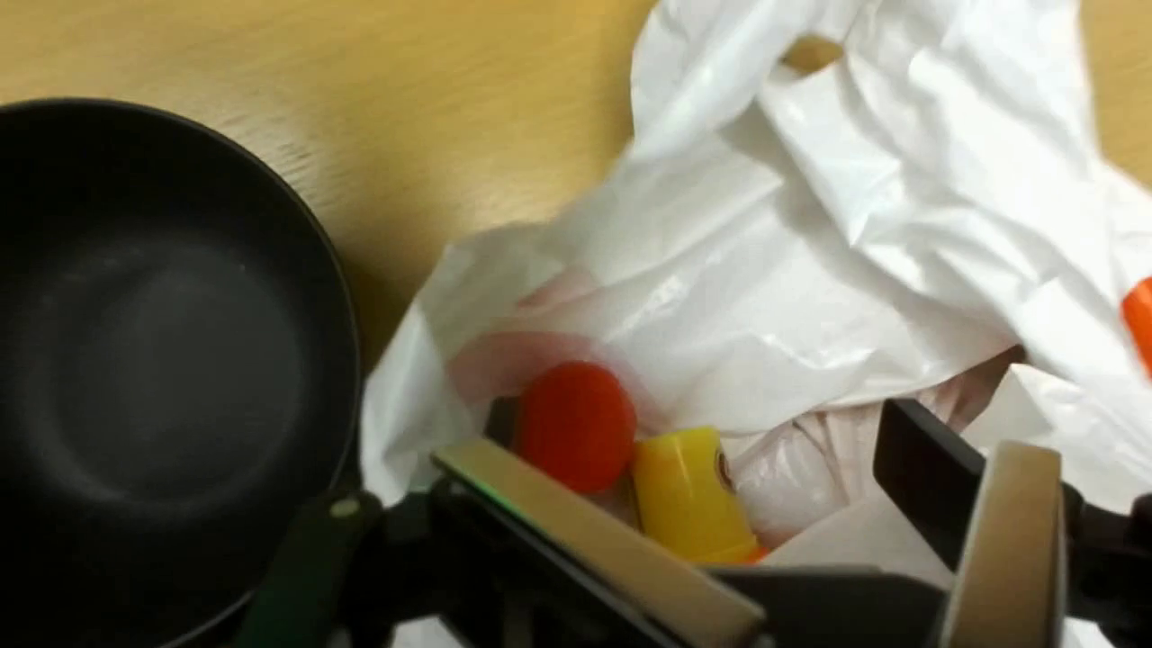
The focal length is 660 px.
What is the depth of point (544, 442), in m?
0.242
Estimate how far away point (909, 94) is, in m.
0.244
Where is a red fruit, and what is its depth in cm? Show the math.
Location: (578, 415)
Edge pixels: (526, 389), (630, 456)
Apparent span = sqrt((630 - 526)^2 + (456 - 389)^2) = 124 px
Actual span ≈ 4.8 cm
Distance = focal length * actual span / apparent span = 660 * 4.8 / 124 = 25.5 cm
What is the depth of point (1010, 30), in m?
0.231
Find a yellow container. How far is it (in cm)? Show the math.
Location: (694, 520)
Edge pixels: (640, 521), (731, 487)
Apparent span = sqrt((731 - 640)^2 + (521 - 487)^2) = 97 px
Actual span ≈ 3.8 cm
Distance = focal length * actual span / apparent span = 660 * 3.8 / 97 = 25.9 cm
